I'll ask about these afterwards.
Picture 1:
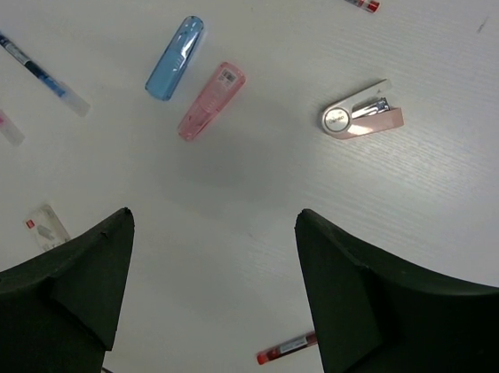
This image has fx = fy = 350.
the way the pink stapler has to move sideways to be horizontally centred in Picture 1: left.
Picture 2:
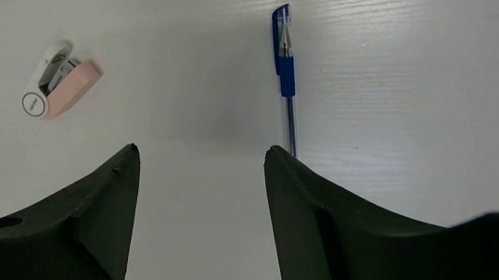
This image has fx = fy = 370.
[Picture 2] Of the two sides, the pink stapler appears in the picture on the left.
